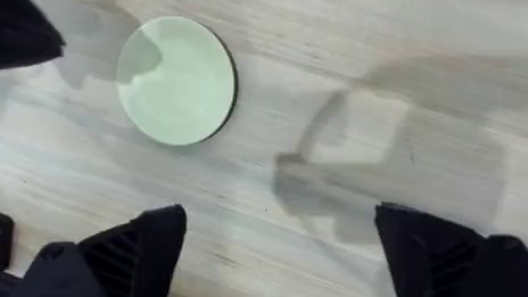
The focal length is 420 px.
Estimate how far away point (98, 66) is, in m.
0.40
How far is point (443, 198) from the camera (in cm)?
36.7
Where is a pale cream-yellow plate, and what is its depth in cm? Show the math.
Pixel: (179, 79)
Edge pixels: (176, 16), (176, 145)
Apparent span = 145 - 16 = 129 px
Real span ≈ 11.6 cm
Depth = focal length · real span / apparent span = 420 · 11.6 / 129 = 37.8 cm
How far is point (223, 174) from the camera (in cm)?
40.2
